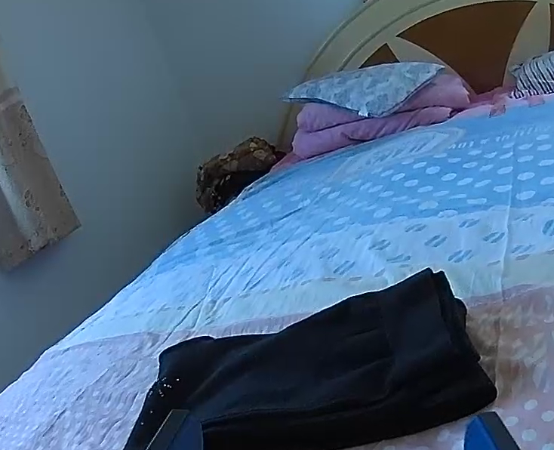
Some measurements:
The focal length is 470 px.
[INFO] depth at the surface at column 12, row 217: 1363 mm
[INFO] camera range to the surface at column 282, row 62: 1940 mm
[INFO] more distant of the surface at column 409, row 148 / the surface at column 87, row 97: the surface at column 87, row 97
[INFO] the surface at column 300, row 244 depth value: 710 mm
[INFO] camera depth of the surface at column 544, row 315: 324 mm
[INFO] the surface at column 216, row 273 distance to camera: 750 mm
